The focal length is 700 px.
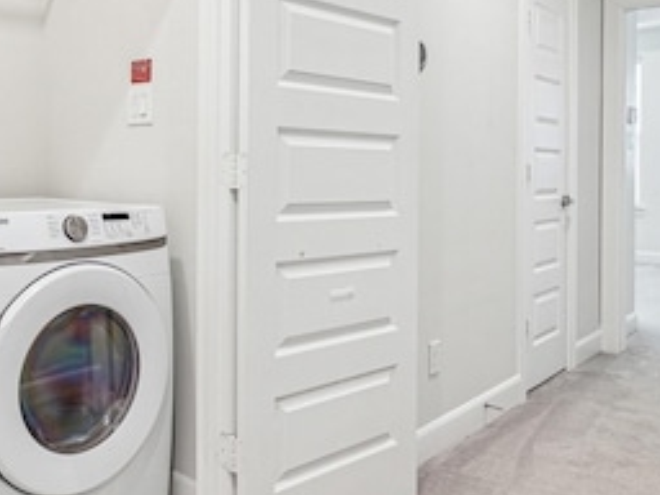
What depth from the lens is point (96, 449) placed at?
5.90 ft

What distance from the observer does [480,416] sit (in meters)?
3.18

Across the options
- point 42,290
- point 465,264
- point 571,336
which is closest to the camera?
point 42,290

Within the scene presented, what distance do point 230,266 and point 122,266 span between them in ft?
0.95

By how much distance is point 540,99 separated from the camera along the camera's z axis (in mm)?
3714

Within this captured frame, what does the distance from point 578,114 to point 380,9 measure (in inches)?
91.2

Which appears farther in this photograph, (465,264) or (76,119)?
(465,264)

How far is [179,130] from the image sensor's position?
1.98 metres

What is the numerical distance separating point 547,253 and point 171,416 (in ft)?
7.86

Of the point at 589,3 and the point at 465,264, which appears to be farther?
the point at 589,3

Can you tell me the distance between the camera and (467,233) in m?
3.01

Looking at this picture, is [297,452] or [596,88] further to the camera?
[596,88]

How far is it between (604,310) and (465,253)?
1.91 meters

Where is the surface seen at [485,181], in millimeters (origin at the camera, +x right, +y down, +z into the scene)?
(605, -292, 3137)

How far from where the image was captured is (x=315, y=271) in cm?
199

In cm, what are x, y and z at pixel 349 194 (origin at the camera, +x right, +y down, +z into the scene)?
(4, -16, 206)

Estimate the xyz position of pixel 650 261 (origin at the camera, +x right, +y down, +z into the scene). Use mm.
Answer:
(3237, 69, 8568)

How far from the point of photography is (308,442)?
2024 millimetres

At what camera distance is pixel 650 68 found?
8.45 meters

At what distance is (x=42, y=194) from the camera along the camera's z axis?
2.46 meters

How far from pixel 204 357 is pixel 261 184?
1.60ft

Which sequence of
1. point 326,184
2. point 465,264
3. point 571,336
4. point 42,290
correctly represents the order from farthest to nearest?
1. point 571,336
2. point 465,264
3. point 326,184
4. point 42,290

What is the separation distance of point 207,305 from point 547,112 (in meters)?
2.53
